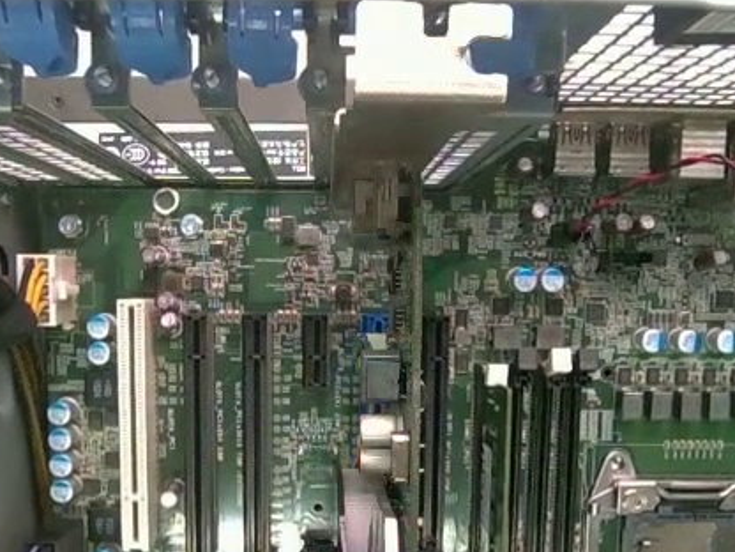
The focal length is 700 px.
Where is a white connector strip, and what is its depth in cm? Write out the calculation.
Position in the image: (133, 314)
Endpoints: (134, 299), (140, 548)
Span in the image = √((140 - 134)² + (548 - 299)²) = 249 px
Actual span ≈ 8.4 cm
Distance from the camera = focal length × actual span / span in the image = 700 × 8.4 / 249 = 23.6 cm
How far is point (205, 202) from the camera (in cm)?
23.9
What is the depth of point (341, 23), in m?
0.125
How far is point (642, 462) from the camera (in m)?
0.249
